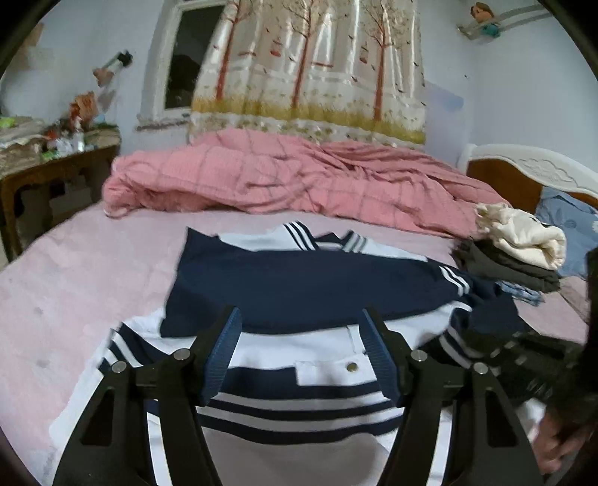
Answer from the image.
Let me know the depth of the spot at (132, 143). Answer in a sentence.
From the lens, the spot at (132, 143) is about 1.075m away.
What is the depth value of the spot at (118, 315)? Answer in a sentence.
The range from the camera to the spot at (118, 315) is 0.227m.
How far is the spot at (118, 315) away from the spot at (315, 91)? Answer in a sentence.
The direct distance between the spot at (118, 315) and the spot at (315, 91) works out to 1.233m.
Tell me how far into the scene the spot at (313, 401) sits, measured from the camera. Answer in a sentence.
The distance from the camera to the spot at (313, 401) is 0.174m.
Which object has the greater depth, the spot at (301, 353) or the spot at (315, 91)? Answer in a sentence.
Seen from the camera, of the spot at (301, 353) and the spot at (315, 91) the further one is the spot at (315, 91).
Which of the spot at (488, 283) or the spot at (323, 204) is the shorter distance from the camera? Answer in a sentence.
Measured from the camera, the closer of the spot at (488, 283) and the spot at (323, 204) is the spot at (488, 283).
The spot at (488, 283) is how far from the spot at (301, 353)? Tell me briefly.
Straight-line distance, the spot at (301, 353) to the spot at (488, 283): 0.395m.
